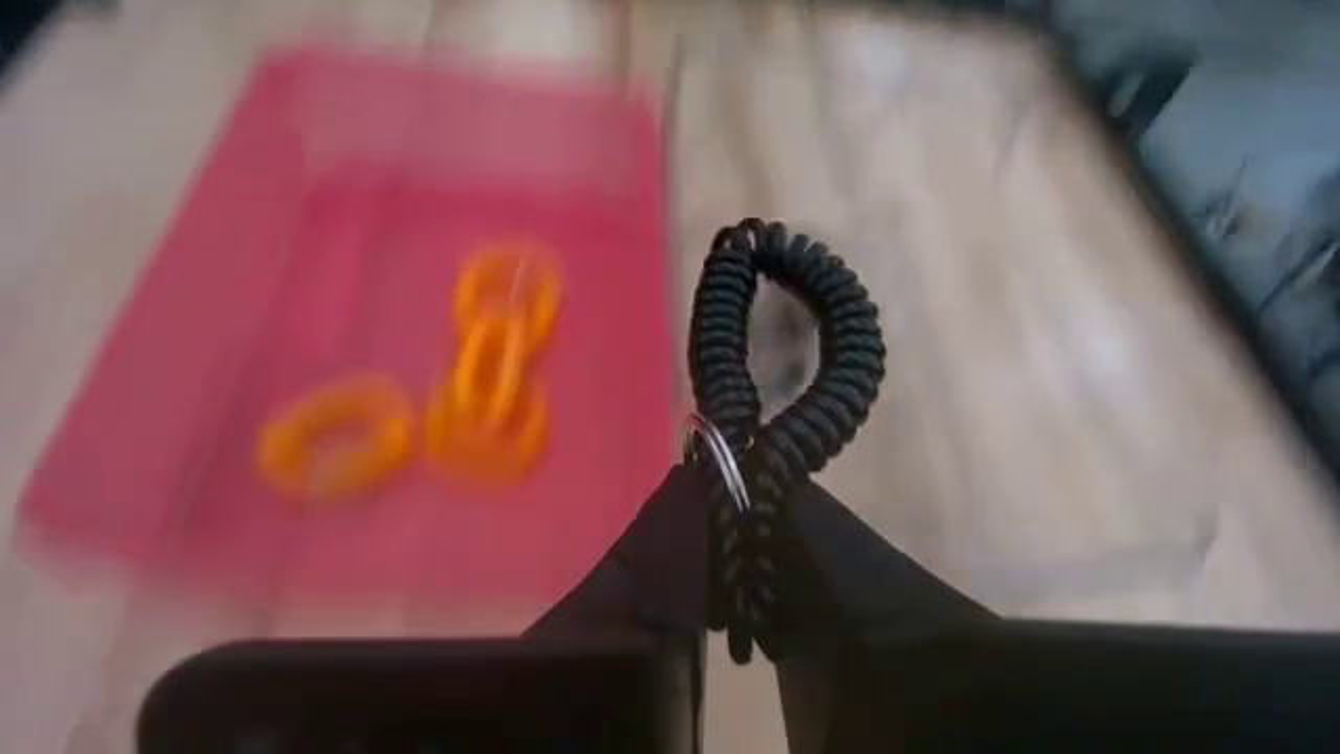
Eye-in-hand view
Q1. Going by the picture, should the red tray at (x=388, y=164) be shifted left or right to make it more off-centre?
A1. Left

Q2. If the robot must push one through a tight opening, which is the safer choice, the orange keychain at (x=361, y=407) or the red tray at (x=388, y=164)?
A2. The orange keychain

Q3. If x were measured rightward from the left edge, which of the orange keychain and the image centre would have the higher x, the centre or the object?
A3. The centre

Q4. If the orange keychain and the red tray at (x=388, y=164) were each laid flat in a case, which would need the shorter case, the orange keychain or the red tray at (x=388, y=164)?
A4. The orange keychain

